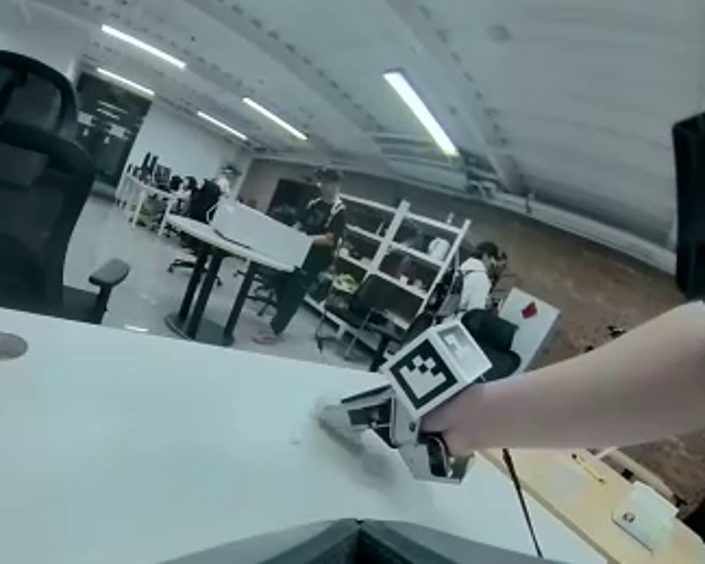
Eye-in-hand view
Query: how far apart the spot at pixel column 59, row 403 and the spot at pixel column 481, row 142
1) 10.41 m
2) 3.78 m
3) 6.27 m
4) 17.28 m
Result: 2
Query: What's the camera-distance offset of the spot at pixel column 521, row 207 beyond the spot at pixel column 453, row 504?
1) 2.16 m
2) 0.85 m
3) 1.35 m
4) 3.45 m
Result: 4
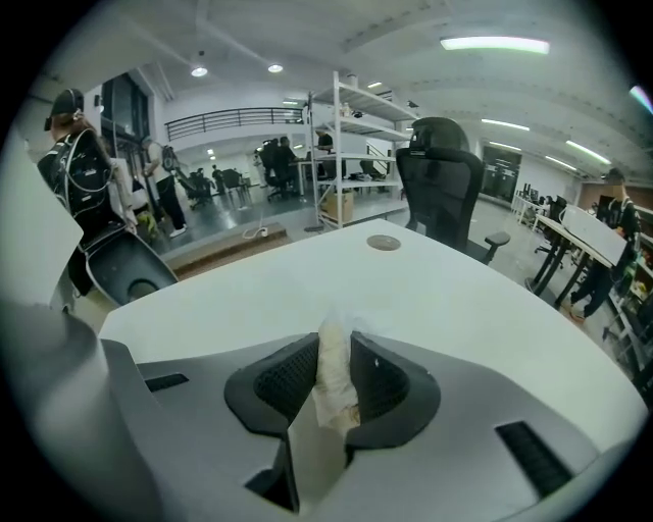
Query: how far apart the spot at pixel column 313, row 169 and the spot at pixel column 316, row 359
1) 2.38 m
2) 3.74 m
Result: 1
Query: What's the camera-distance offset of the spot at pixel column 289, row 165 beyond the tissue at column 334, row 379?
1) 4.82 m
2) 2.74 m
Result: 2
